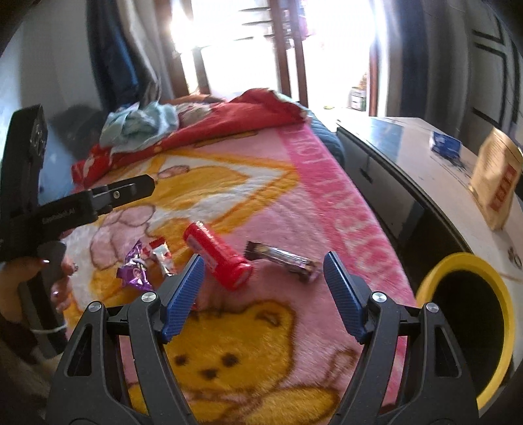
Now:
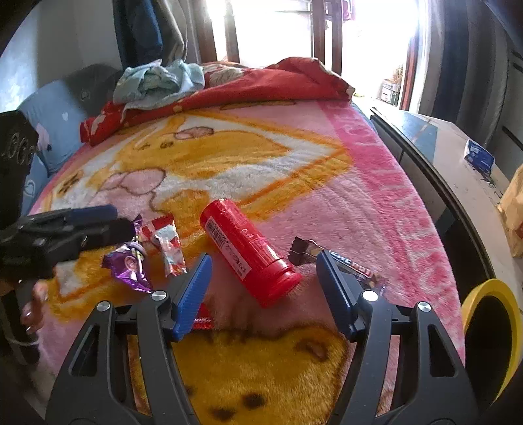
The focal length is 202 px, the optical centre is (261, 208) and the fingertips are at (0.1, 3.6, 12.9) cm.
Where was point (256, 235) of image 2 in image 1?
[222, 244]
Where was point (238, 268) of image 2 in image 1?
[211, 267]
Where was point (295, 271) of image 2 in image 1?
[249, 264]
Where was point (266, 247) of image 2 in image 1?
[229, 251]
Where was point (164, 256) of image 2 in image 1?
[161, 265]
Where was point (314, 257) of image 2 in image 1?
[263, 253]
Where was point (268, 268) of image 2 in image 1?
[230, 265]
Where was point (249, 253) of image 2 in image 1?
[218, 256]
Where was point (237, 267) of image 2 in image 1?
[211, 267]
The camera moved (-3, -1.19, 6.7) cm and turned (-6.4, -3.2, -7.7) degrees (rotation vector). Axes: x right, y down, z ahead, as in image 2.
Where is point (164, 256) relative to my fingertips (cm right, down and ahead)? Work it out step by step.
In image 1: (161, 265)
Lens distortion: significant, but it mostly cancels in the depth
With the camera's turn undone = (161, 265) rotated by (6.4, 3.2, 7.7) degrees = (172, 228)
Parallax in y = 228 - 256 = -28 px
Pixels from centre = 228 - 208 = 20 px
Depth = (focal length * move down - pixels from centre * move ahead) / parallax = (202 * (-1.19) - 20 * 6.7) / (-28) = (-240.38 - 134) / (-28) = -374.38 / (-28) = 13.4 cm
Right of the camera ~ -7.2 cm
Down from the camera ~ 3.6 cm
Offset = (right, down, depth) - fingertips = (-7.2, 3.6, 13.4) - (0.1, 3.6, 12.9) = (-7.3, 0.0, 0.5) cm
Would the fingertips close on that exact spot? no
